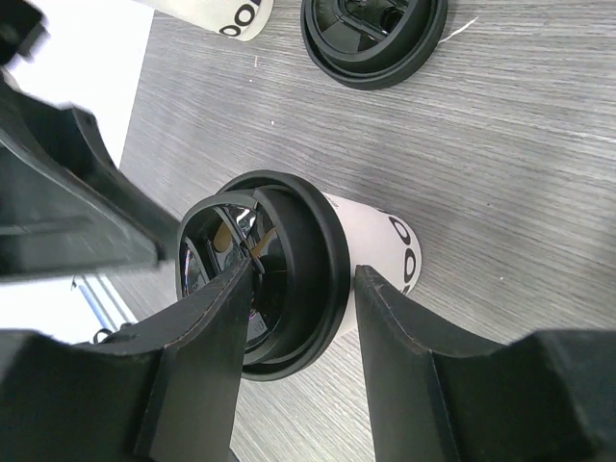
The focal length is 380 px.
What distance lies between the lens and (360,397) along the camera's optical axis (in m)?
0.25

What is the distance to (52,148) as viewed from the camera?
215mm

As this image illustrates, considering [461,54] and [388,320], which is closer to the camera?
[388,320]

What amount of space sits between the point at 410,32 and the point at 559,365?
0.717ft

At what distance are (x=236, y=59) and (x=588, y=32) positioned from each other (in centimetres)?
28.5

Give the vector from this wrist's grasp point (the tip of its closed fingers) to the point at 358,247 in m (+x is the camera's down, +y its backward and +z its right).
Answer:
(-0.011, -0.007, 0.023)

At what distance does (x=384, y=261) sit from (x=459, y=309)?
0.229 ft

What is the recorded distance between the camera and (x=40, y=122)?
0.21m

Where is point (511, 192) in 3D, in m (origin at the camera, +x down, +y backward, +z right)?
(-0.020, -0.199, 0.108)

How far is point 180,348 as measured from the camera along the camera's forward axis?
0.07 meters

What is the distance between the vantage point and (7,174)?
166 millimetres

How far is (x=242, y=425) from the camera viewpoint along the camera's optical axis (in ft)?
1.09

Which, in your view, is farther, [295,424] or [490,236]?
[295,424]

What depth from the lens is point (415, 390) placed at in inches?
2.63

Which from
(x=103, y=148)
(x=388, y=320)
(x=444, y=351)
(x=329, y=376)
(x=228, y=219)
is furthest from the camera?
(x=329, y=376)

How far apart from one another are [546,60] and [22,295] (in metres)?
0.73

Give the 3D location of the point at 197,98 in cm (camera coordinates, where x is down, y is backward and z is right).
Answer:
(-14.3, -40.6, -12.1)

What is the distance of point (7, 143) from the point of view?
0.16 meters

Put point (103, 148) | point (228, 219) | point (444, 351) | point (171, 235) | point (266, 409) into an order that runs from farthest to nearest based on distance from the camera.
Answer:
point (266, 409)
point (103, 148)
point (171, 235)
point (228, 219)
point (444, 351)

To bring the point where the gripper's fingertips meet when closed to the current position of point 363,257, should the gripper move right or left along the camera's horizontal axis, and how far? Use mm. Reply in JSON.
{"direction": "right", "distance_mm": 25}

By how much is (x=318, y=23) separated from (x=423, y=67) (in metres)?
0.07

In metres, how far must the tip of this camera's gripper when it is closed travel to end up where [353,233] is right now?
0.03

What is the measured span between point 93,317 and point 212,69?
417mm

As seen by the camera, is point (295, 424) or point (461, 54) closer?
point (461, 54)

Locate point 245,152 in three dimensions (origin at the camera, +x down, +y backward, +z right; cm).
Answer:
(-7.2, -34.7, -5.8)

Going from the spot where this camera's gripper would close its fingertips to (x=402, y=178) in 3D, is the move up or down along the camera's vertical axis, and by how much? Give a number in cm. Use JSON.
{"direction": "up", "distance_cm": 5.1}

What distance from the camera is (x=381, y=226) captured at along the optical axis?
0.19 m
